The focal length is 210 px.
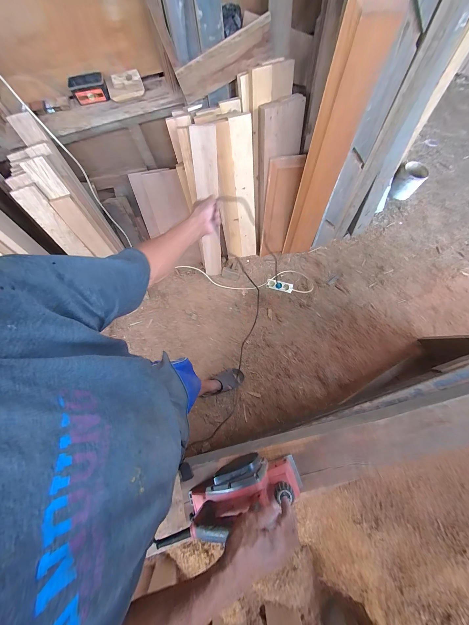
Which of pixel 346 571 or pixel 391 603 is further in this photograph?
pixel 346 571

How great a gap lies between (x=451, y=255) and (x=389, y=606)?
1.803 m

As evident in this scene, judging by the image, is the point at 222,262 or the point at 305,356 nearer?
the point at 305,356

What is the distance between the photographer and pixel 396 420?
548mm

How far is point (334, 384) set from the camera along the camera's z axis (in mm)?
1224

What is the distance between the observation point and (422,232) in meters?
1.511

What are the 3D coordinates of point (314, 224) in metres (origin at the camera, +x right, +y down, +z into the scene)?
(0.478, -0.529, 1.269)

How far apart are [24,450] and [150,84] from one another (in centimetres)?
134.9

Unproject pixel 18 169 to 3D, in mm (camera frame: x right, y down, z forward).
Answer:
(-892, -591, 877)

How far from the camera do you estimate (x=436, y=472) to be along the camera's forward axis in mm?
739

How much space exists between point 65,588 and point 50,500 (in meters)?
0.064

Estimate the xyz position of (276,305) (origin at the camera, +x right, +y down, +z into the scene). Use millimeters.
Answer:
(272, -44, 1378)

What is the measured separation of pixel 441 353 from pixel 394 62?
46.51 inches

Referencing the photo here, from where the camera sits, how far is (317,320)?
1.405 metres

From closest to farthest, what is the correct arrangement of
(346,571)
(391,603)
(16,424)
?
1. (16,424)
2. (391,603)
3. (346,571)

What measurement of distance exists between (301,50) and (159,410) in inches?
59.54

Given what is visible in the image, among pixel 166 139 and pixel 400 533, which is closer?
pixel 400 533

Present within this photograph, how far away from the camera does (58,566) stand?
6.47 inches

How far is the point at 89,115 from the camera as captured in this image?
2.908ft

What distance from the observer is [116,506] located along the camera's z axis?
0.235 metres

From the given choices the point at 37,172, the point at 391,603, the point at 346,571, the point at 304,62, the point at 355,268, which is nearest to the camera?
the point at 391,603

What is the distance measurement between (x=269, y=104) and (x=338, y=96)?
0.909 feet

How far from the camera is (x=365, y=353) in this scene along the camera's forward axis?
129.2cm
